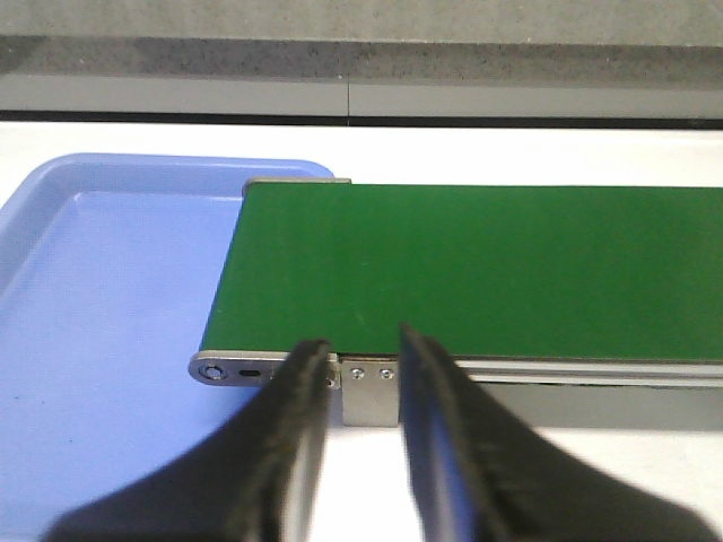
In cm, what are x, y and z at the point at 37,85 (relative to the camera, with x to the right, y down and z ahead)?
(-32.0, -16.1, 55.4)

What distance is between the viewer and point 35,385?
35.7 centimetres

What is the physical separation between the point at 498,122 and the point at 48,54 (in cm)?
44.0

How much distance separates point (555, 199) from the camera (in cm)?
38.9

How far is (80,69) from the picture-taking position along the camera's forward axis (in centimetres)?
53.9

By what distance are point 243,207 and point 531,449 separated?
32.6 cm

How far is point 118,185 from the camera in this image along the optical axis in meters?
0.487

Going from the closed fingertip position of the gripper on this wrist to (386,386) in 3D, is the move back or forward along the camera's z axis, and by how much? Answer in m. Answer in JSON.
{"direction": "forward", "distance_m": 0.199}

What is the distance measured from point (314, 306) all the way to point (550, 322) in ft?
0.440

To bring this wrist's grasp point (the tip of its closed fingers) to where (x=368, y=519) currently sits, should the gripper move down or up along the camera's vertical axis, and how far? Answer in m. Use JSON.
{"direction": "down", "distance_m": 0.117}

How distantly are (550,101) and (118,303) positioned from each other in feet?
1.419

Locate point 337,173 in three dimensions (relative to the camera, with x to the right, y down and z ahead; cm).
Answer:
(-2.3, -7.0, 51.9)

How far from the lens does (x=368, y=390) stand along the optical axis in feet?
1.040

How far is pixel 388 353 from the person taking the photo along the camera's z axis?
29.9 cm

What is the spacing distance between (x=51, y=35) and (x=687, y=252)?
0.550 metres

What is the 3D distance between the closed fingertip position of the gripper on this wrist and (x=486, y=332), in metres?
0.206

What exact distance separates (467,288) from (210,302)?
0.189 m

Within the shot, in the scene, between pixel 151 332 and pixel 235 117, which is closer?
pixel 151 332

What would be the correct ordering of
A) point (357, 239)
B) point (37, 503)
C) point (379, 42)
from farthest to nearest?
1. point (379, 42)
2. point (357, 239)
3. point (37, 503)

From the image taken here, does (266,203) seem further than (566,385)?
Yes

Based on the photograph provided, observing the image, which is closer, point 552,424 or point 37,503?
point 37,503

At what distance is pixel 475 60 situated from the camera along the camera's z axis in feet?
1.700

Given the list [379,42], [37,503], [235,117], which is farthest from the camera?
[235,117]

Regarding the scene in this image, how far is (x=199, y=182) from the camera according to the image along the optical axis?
1.582 feet

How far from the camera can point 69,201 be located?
0.483 metres

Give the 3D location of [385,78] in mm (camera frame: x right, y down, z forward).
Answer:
(23, -164, 537)

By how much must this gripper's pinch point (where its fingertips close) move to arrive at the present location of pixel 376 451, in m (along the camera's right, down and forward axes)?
(0.009, 0.089, 0.220)
